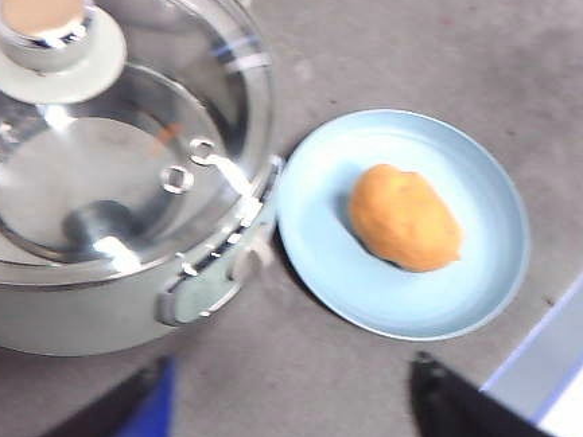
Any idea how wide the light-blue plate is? 20.1 cm
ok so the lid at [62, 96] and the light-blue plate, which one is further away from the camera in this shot The light-blue plate
